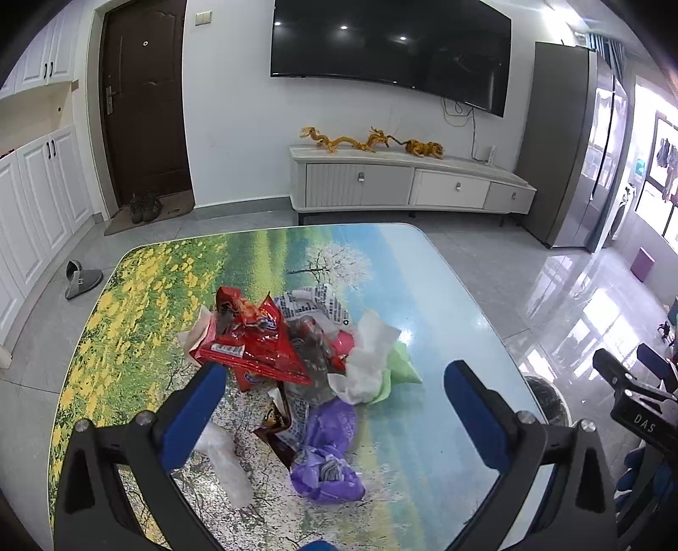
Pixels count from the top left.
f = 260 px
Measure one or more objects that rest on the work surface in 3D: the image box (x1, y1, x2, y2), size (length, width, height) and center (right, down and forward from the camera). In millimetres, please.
purple plastic wrapper: [290, 398, 365, 504]; [81, 49, 50]; [-9, 135, 164] mm

